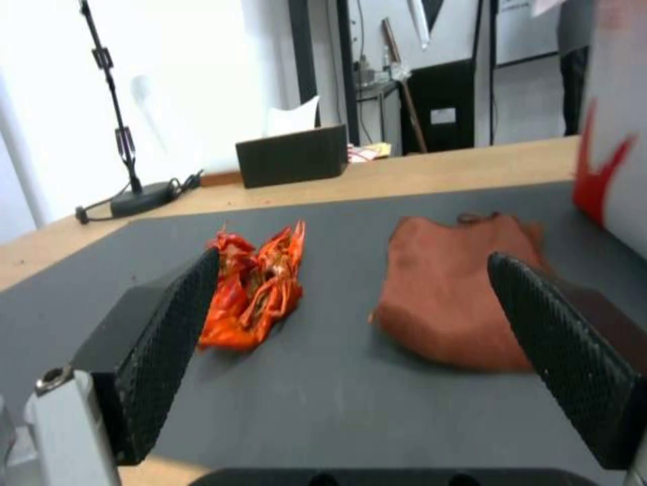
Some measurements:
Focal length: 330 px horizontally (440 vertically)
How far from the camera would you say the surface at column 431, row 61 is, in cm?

approximately 248.8 cm

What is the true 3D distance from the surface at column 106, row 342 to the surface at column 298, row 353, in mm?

approximately 187 mm

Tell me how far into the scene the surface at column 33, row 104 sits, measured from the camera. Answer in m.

approximately 0.996 m

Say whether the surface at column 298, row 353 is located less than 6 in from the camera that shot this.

no

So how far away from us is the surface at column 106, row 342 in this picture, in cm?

approximately 7.5 cm

